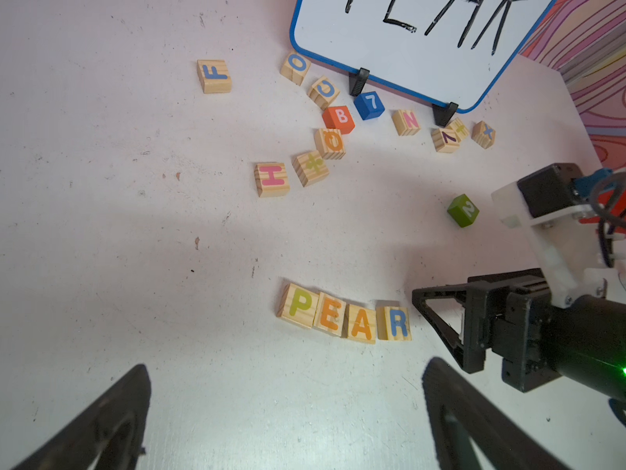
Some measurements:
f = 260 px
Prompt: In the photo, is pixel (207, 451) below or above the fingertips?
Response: In the photo, pixel (207, 451) is below the fingertips.

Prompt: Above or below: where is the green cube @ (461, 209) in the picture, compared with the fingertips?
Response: The green cube @ (461, 209) appears above the fingertips in the picture.

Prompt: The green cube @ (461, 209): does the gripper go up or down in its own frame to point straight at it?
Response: It's down.

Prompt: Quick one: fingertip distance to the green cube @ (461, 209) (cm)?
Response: Distance is 34.8 cm.

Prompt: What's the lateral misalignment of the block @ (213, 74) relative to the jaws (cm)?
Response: 6.5 cm to the left, more or less.

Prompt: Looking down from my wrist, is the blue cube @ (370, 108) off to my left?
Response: No

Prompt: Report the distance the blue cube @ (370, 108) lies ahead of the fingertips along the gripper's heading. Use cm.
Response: About 30.7 cm.

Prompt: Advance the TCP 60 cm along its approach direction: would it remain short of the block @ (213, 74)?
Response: No

